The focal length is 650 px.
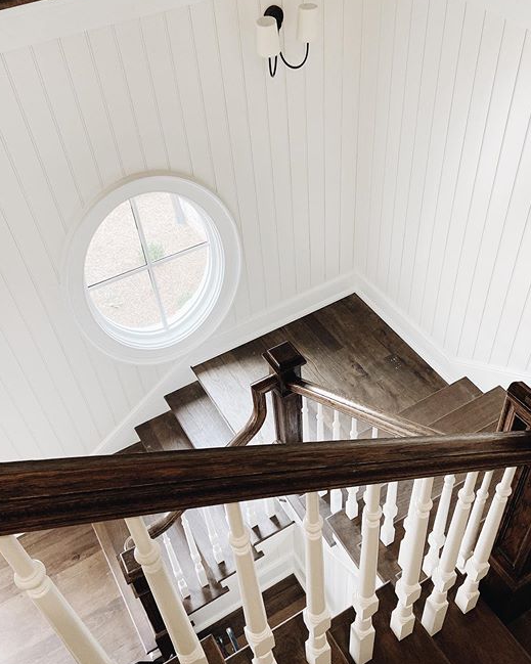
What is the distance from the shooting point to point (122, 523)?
396 cm

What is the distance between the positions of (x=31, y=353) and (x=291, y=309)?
1.70m

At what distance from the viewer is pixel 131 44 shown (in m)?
2.83

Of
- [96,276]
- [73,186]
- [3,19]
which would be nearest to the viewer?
[3,19]

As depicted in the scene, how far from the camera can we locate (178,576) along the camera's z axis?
129 inches

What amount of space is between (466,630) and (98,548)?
2.77 metres

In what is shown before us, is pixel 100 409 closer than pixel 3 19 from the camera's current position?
No

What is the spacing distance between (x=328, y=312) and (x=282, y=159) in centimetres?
123

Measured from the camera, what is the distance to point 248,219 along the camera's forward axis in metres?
3.73

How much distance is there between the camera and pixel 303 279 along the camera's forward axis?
14.0 ft

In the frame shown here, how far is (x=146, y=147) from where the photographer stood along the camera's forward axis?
3.17 meters

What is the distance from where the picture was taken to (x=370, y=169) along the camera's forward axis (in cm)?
391

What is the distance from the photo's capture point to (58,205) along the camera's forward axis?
10.1 feet

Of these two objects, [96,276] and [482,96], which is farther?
[96,276]

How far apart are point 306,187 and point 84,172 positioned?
4.41 feet

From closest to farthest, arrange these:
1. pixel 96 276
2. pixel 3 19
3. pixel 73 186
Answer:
pixel 3 19 → pixel 73 186 → pixel 96 276

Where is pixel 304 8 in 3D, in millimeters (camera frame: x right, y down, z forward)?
(181, -1504, 2967)

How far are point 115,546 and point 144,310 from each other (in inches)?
54.2

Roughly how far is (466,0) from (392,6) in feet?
1.80

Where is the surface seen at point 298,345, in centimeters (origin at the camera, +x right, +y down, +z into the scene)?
(22, 9, 426)

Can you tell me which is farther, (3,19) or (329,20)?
(329,20)

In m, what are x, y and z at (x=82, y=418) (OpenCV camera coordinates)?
(-1.08, 0.51, 3.86)

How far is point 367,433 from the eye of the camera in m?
3.39
